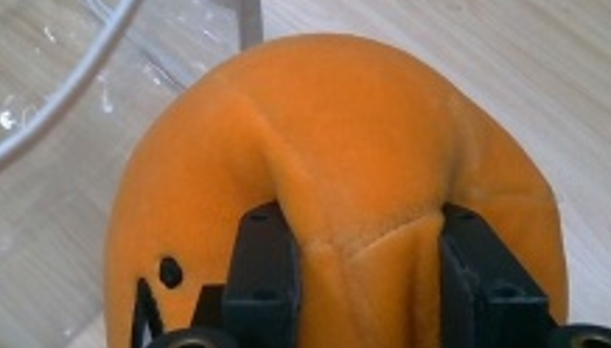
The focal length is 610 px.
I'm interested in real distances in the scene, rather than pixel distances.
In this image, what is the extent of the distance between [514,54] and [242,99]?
1.141 ft

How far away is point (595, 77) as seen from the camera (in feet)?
1.33

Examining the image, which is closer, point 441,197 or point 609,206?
point 441,197

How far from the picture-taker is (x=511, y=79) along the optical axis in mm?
404

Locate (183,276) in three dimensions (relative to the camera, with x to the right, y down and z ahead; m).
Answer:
(-0.024, 0.020, 0.118)

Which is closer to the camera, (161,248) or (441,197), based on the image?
(441,197)

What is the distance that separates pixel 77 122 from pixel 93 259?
91mm

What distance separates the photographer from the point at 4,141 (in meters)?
0.38

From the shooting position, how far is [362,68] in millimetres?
112

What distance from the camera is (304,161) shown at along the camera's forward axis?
90 millimetres

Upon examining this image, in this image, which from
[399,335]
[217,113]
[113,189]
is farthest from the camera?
[113,189]

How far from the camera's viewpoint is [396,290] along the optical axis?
0.08 m

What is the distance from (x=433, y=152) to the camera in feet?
0.32

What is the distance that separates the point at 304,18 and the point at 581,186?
0.21 meters

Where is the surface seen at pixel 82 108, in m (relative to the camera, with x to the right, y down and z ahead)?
(-0.142, -0.042, 0.390)

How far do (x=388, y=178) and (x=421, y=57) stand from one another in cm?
33.5

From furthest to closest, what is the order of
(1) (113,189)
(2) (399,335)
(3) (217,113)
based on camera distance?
(1) (113,189) → (3) (217,113) → (2) (399,335)

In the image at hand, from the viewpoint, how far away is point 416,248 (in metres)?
0.09

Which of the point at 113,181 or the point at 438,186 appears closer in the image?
the point at 438,186

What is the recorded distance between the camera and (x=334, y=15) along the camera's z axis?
418 mm

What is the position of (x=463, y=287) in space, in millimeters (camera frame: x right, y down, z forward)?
(20, 14, 75)

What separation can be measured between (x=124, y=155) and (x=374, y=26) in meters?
0.18

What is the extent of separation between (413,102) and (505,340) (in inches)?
1.86
